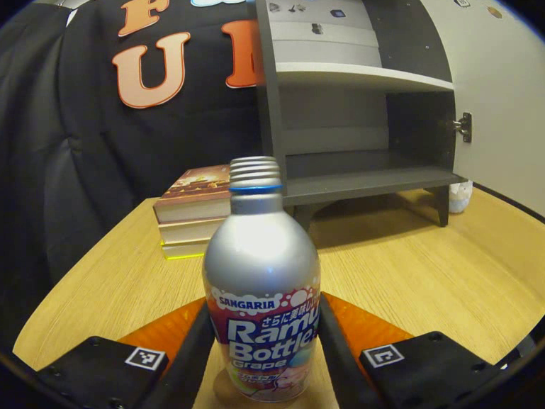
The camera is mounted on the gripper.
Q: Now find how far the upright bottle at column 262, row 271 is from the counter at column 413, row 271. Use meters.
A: ~0.31m.
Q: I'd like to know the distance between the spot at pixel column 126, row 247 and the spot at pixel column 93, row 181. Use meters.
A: ~0.48m.
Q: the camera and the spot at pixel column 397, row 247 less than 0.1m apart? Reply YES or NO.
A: NO.
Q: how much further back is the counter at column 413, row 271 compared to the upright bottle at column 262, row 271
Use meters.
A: ~0.20m.
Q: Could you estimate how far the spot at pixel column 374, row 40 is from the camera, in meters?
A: ~0.44m.
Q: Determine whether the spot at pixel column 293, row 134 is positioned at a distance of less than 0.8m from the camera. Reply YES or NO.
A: YES.
